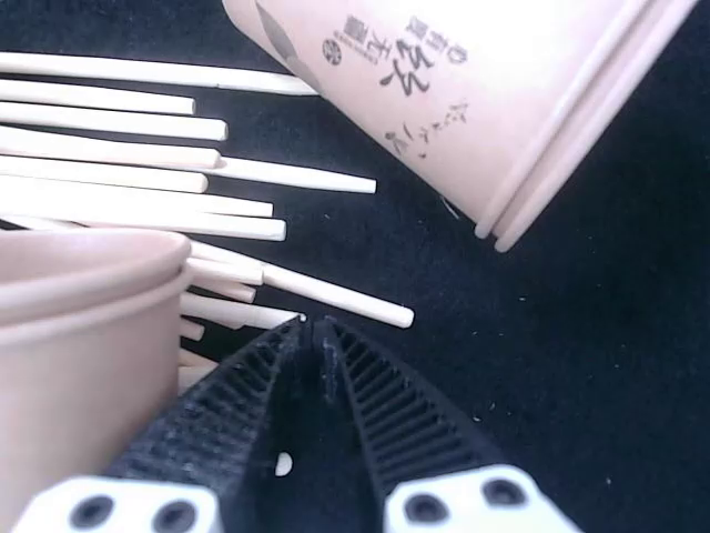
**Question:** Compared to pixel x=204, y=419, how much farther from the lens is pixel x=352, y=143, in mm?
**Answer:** 53 millimetres.

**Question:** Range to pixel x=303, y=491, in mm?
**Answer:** Pixel x=303, y=491 sits about 132 millimetres away.

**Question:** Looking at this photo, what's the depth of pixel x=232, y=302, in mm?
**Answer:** Somewhere near 141 millimetres.

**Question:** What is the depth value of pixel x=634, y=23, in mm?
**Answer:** The camera is 87 millimetres from pixel x=634, y=23.

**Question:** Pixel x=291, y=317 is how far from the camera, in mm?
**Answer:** Roughly 140 millimetres.

